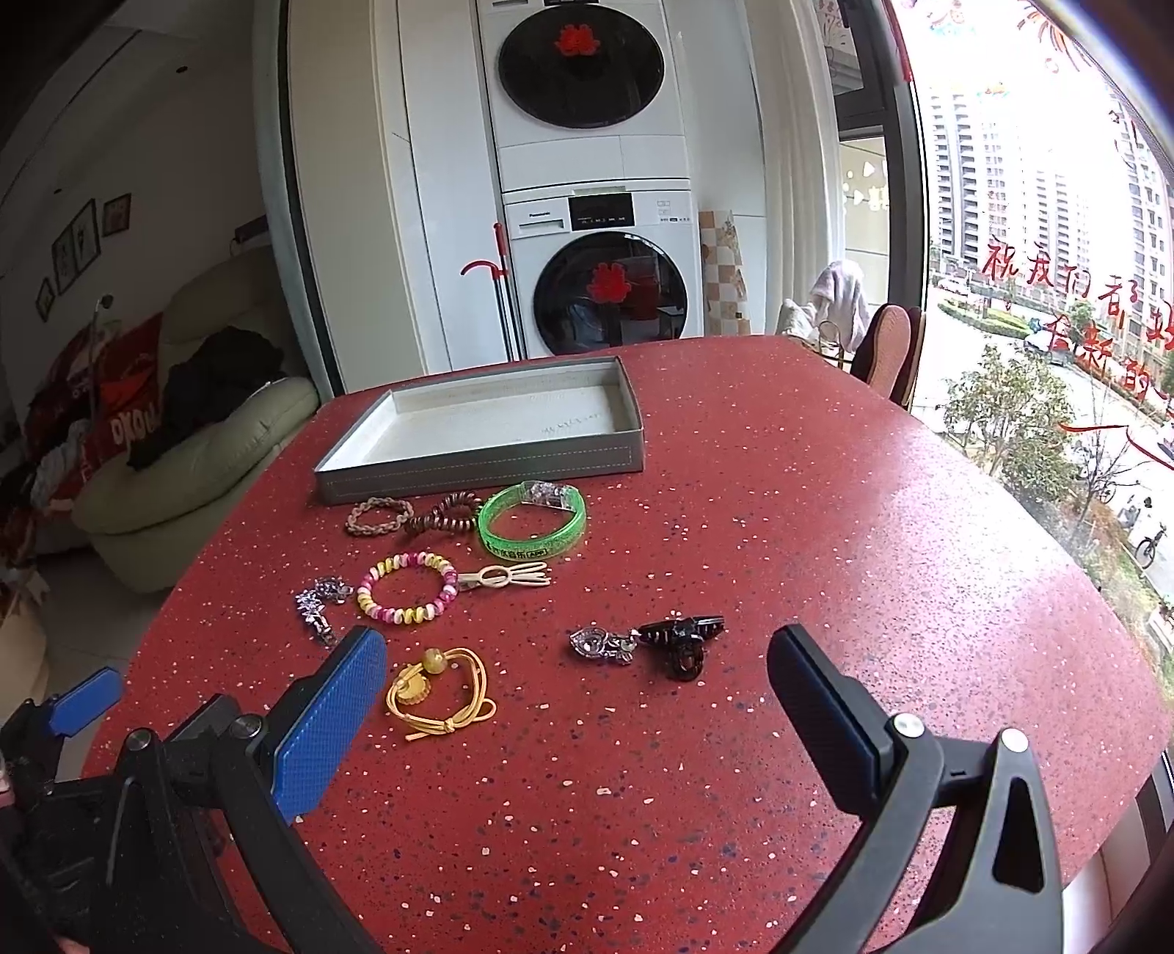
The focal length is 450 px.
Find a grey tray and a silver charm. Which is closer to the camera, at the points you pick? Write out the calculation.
Grey tray: pixel (552, 419), depth ≈ 45.6 cm
Silver charm: pixel (593, 643), depth ≈ 22.0 cm
Compare the depths: 22.0 < 45.6
Closer: silver charm
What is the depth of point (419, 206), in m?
1.15
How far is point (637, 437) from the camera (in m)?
0.34
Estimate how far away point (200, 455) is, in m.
0.86
